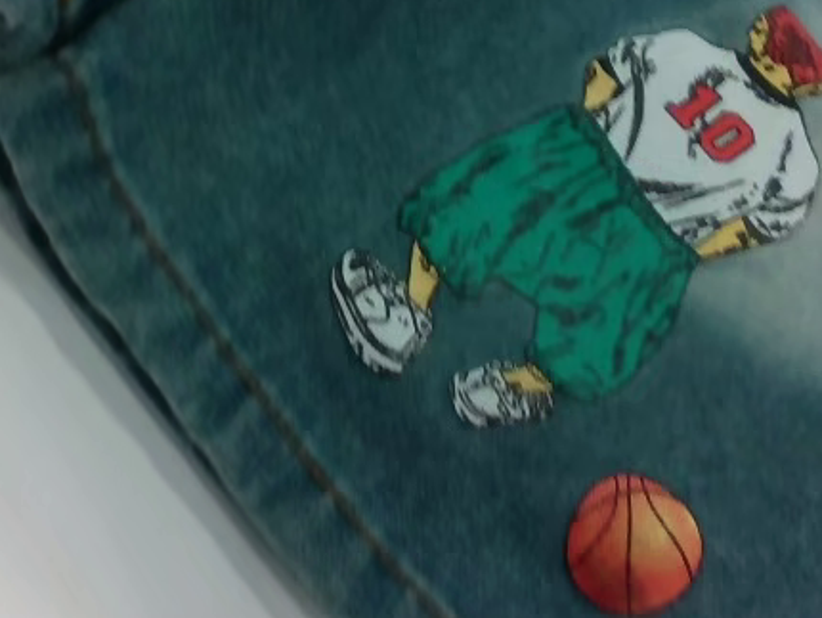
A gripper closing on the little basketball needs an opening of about 0.027 m.
